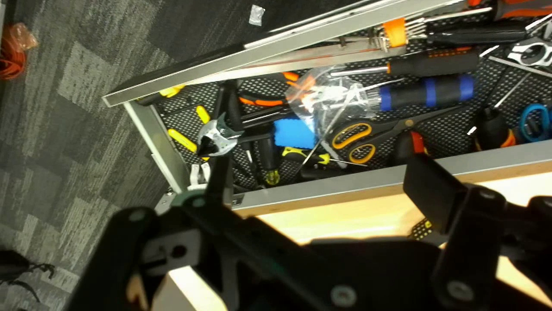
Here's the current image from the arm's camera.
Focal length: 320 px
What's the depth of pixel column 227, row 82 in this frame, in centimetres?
49.9 cm.

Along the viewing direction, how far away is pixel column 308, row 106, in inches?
19.5 in.

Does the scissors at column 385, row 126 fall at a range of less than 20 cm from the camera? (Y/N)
N.

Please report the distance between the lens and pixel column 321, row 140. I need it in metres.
0.525 m.

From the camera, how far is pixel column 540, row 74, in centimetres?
44.1 cm.

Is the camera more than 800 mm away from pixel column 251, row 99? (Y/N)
N.

